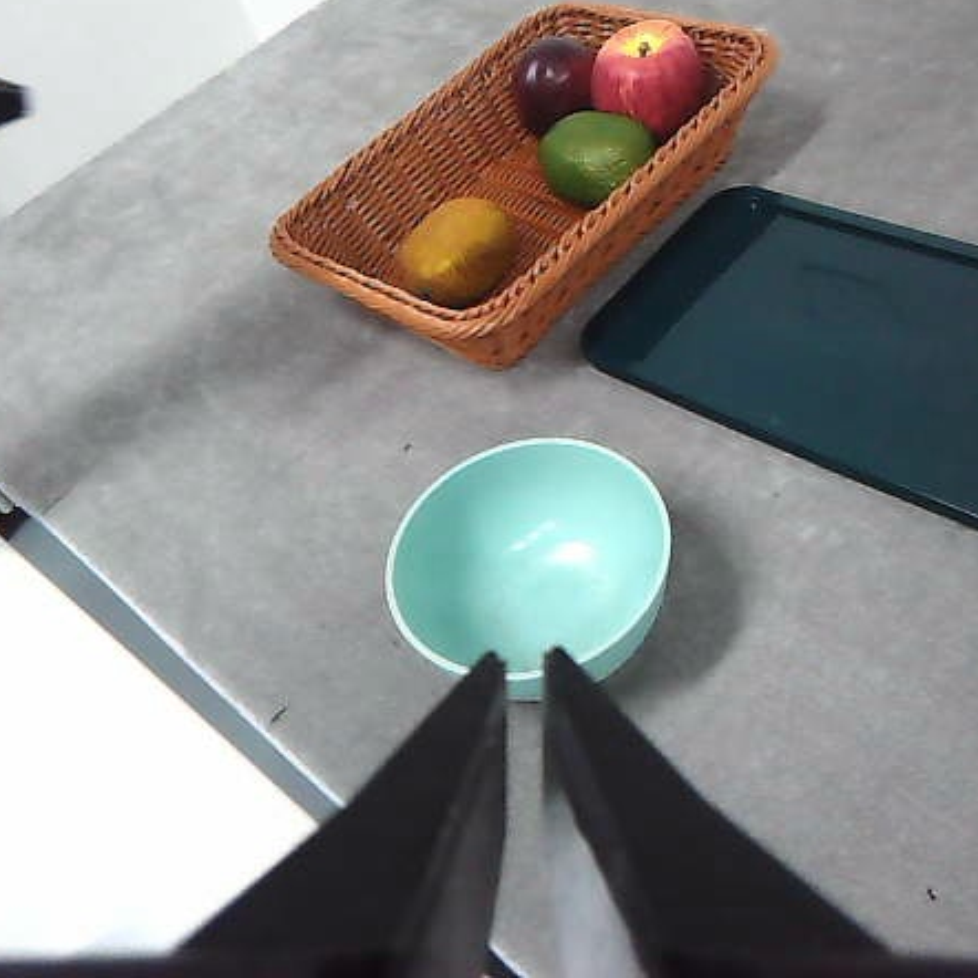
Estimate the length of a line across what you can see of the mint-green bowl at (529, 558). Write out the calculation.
Actual size ≈ 11.4 cm
Edges: (405, 511), (658, 612)
Size in pixels = sqrt((658 - 405)^2 + (612 - 511)^2) = 272 px
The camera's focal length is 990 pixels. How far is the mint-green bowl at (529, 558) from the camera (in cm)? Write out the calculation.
Distance from the camera = focal length * actual size / size in pixels = 990 * 11.4 / 272 = 41.5 cm
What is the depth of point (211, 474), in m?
0.561
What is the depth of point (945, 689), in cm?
38.8
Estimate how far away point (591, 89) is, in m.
0.621
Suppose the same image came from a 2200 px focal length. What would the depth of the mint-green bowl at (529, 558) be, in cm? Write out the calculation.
Distance from the camera = focal length * actual size / size in pixels = 2200 * 11.4 / 272 = 92.2 cm
